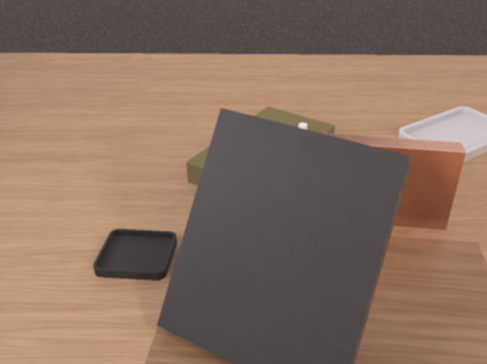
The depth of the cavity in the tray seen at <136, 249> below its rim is 0.8 centimeters.
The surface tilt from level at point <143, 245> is 0 deg.
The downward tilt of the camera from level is 35 deg.
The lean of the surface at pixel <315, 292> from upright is 35 deg.
